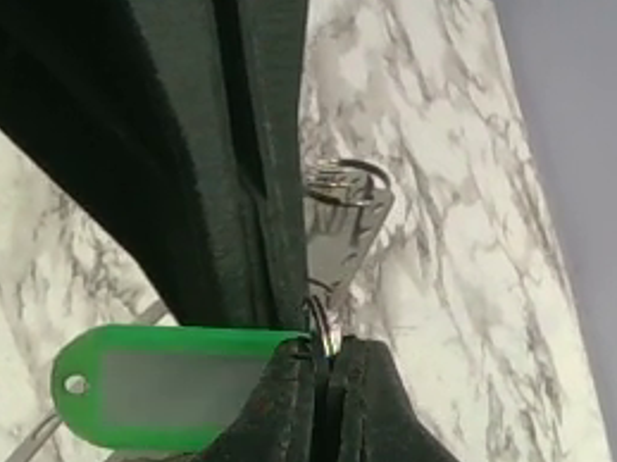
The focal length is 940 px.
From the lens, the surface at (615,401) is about 811 mm away.
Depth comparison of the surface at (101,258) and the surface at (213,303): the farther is the surface at (101,258).
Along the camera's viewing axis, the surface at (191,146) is 146 mm out.
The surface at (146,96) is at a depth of 147 mm.
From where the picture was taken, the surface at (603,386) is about 822 mm away.
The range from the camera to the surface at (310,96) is 656 mm.
